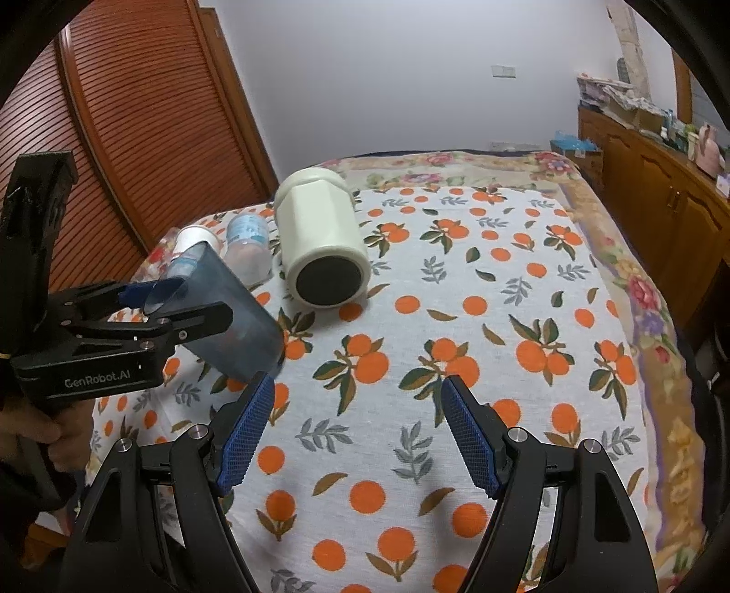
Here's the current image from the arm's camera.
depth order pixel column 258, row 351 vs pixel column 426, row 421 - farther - pixel column 258, row 351
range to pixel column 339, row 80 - 62.0 in
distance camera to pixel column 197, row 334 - 5.3 in
